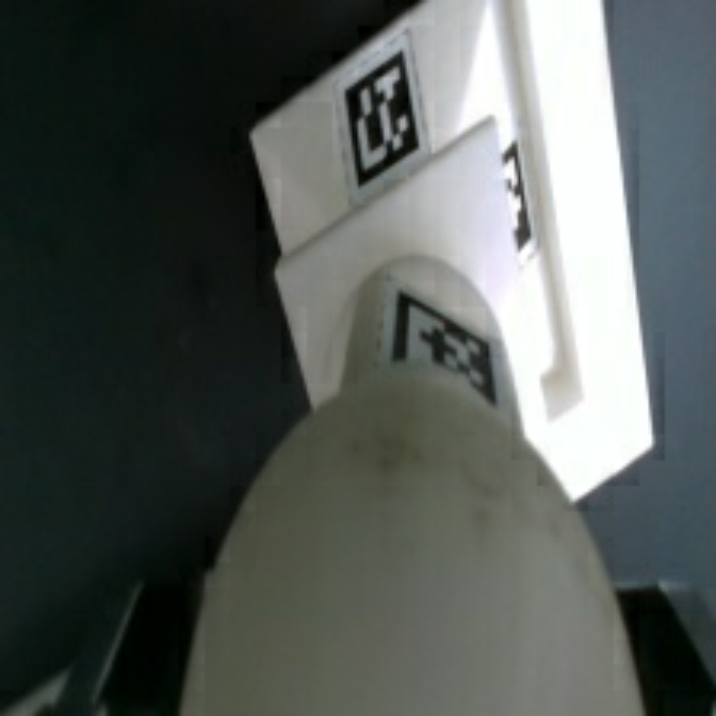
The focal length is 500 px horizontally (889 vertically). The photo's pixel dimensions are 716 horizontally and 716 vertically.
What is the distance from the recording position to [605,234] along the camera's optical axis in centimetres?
15.7

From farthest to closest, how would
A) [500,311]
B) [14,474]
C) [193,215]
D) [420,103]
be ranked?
[14,474]
[193,215]
[420,103]
[500,311]

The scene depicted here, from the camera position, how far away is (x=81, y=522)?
21.2 cm

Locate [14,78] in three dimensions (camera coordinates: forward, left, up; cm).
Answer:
(17.4, 12.0, 5.3)

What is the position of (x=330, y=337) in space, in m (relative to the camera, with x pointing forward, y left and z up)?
(0.129, 0.008, 0.002)

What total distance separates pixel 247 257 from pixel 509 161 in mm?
95

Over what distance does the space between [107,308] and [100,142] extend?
0.115 ft

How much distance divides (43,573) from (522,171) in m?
0.215

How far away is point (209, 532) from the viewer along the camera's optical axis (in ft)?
0.700

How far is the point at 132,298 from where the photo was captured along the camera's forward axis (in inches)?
7.52

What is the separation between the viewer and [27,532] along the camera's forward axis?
0.213 metres

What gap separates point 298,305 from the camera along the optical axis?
0.128 meters

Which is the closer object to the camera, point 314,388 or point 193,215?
point 314,388

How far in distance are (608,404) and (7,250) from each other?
217 millimetres

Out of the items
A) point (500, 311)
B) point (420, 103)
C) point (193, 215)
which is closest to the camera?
point (500, 311)

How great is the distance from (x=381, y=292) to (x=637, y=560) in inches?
6.52

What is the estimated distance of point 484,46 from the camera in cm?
15.9

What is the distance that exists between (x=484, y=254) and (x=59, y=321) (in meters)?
0.161

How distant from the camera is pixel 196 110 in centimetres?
17.7

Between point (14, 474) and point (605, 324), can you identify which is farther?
point (14, 474)

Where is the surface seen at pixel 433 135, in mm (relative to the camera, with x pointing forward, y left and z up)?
(157, -22, 38)

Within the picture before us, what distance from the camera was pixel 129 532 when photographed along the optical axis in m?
0.213

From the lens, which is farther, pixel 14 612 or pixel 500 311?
pixel 14 612
